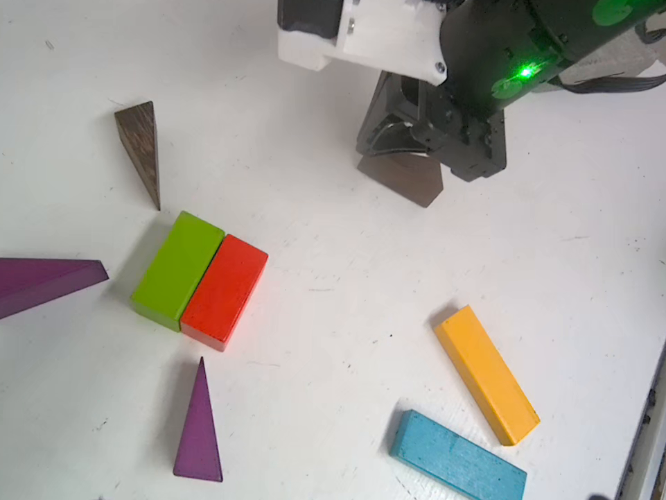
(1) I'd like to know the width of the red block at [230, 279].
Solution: 0.03m
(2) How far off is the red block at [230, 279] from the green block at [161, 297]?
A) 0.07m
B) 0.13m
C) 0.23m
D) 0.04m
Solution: D) 0.04m
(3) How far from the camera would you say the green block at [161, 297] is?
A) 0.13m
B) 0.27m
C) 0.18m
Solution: B) 0.27m
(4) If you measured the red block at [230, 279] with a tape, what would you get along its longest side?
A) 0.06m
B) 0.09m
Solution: A) 0.06m
